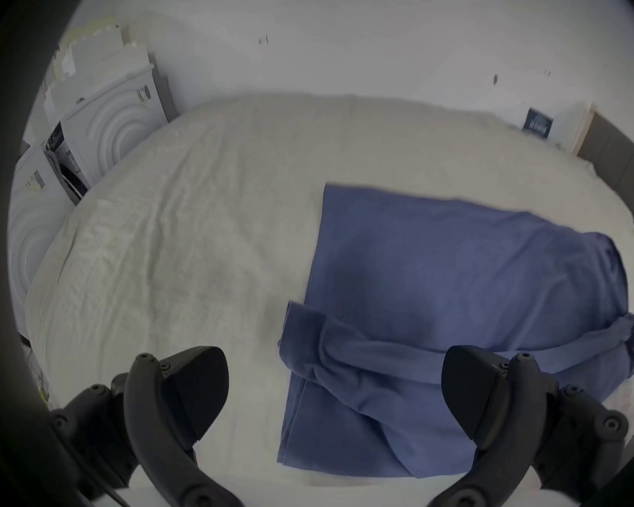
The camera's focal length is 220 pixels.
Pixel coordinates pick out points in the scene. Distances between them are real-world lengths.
Tell me how far it is between the spot at (177, 199) and the spot at (434, 125). No need to be exact.
62 centimeters.
Can you tell how far the spot at (234, 197) is from the camera? No need to be exact.
30 centimeters.
what is distance between the spot at (221, 107) and the spot at (354, 250)
No need to be exact.
89 centimeters.
Give the depth of the spot at (434, 125) relative to the camera. No need to be exact.
44 centimeters.
